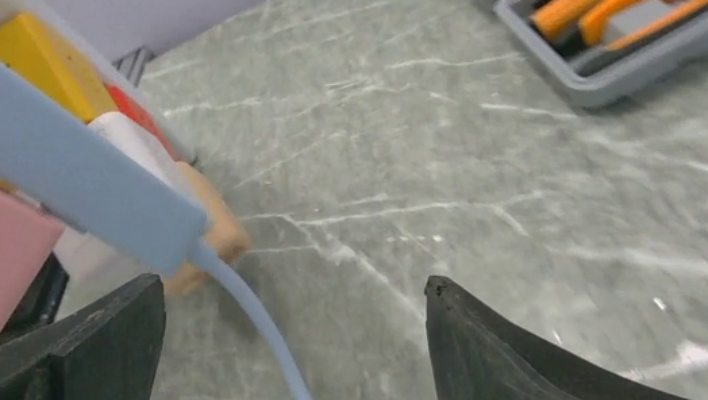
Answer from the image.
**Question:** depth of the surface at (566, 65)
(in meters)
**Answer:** Approx. 0.338 meters.

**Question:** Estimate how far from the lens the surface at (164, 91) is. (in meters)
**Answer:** Approx. 0.631 meters.

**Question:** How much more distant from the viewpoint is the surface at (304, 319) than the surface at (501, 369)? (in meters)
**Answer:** Approx. 0.251 meters.

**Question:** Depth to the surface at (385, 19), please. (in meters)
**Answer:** Approx. 0.506 meters.

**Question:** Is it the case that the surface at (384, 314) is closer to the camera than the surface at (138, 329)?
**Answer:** No.

